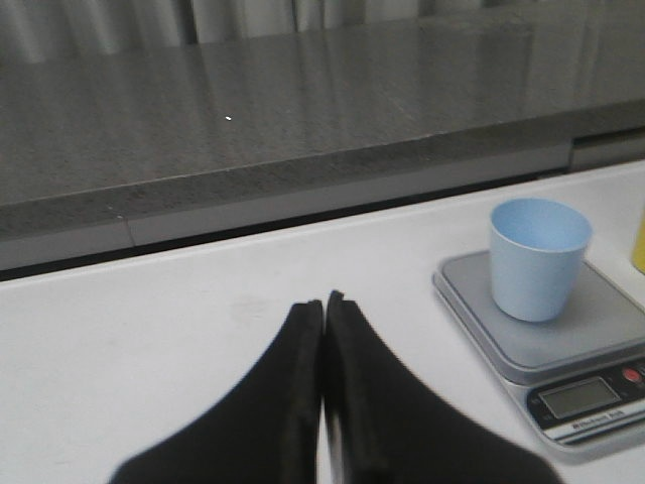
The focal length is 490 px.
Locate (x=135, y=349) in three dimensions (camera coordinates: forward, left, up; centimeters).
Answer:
(46.9, 17.7, -12.2)

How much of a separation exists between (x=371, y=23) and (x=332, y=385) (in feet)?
3.84

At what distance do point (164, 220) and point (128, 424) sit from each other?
0.823 ft

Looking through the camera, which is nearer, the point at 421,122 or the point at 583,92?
the point at 421,122

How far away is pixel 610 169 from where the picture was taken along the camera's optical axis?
69.7 cm

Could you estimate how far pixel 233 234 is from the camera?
2.047 ft

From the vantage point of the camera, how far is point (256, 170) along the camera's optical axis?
22.44 inches

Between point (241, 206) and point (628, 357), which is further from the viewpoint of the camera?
point (241, 206)

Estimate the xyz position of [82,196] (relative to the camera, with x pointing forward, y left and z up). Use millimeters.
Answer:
(538, 261, 25)

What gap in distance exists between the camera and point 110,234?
0.58 metres

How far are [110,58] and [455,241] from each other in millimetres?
813

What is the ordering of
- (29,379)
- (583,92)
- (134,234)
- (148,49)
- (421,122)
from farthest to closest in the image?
(148,49) > (583,92) > (421,122) > (134,234) > (29,379)

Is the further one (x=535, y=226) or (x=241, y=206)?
(x=241, y=206)

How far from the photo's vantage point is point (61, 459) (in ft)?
1.24

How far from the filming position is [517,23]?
103.8 centimetres

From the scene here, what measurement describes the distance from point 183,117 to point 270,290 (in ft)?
1.05

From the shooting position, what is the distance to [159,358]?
458mm

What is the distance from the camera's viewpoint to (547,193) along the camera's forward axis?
0.66 m

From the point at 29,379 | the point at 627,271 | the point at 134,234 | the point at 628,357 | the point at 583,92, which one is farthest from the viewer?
the point at 583,92

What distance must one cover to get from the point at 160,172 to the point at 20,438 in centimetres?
28.7

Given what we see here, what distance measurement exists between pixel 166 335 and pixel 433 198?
383mm

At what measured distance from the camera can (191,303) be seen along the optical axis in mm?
519

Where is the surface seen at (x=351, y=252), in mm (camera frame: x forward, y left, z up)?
(575, -33, -38)
